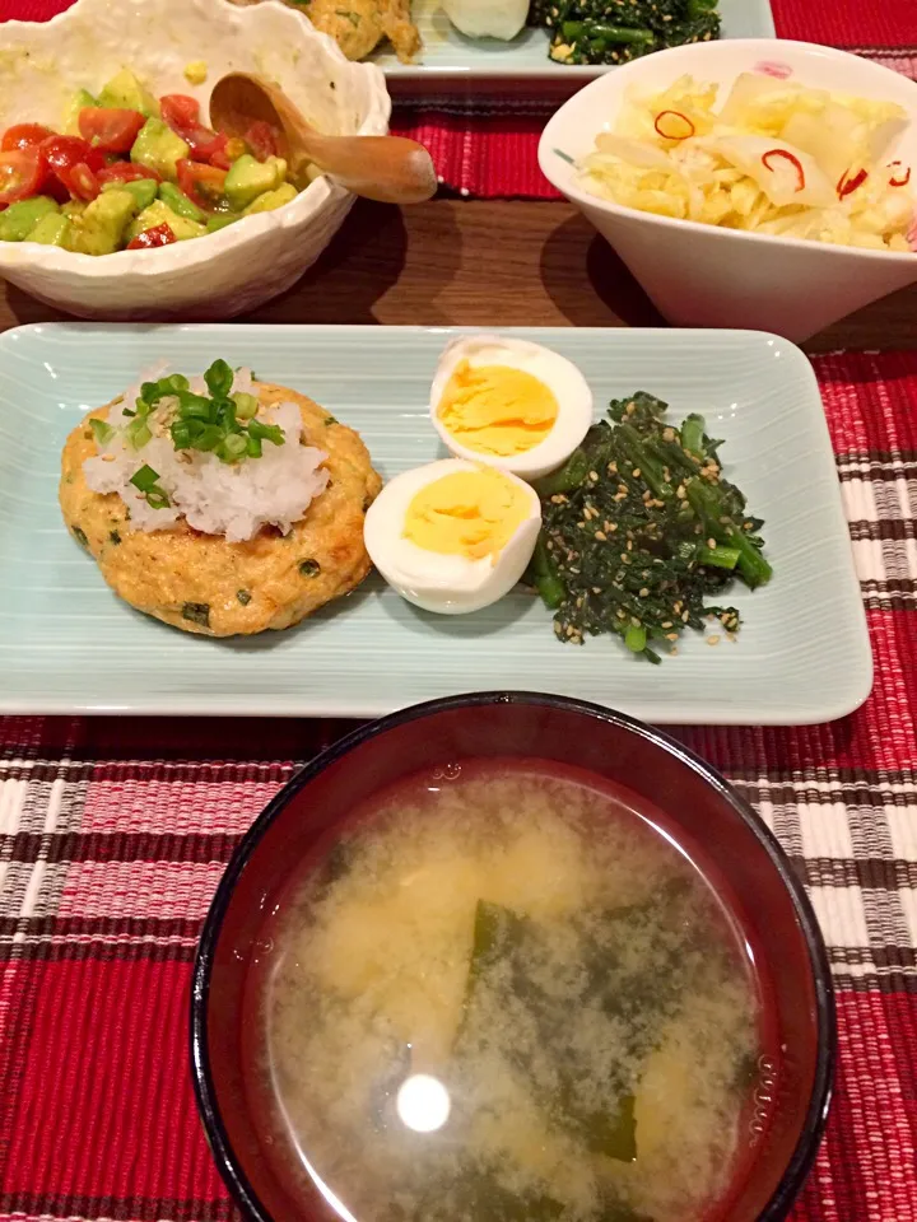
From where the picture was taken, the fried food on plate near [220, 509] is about thirty-six centimetres away.
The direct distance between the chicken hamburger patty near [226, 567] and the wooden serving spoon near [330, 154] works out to fourteen centimetres.
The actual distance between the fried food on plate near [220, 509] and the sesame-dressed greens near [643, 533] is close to thirteen centimetres.
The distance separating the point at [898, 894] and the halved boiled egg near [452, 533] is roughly sixteen centimetres.
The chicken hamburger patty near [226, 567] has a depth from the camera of thirty-six centimetres.
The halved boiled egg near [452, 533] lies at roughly thirty-six centimetres from the camera.
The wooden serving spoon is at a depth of forty centimetres.
